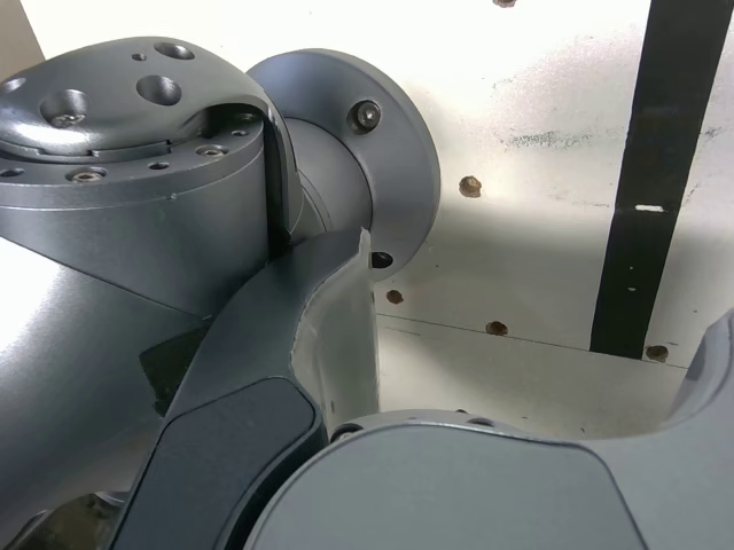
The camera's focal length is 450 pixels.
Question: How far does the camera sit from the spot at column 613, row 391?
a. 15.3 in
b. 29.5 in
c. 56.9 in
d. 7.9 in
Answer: d. 7.9 in

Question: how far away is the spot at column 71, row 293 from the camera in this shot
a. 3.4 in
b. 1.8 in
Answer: a. 3.4 in

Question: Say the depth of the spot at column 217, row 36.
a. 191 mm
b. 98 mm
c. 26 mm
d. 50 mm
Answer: a. 191 mm

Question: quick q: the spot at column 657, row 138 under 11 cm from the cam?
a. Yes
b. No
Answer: b. No

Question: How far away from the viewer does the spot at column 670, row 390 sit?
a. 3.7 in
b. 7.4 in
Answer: b. 7.4 in

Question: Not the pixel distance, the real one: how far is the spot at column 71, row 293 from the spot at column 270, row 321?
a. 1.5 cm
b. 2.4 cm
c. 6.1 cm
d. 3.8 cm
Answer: d. 3.8 cm

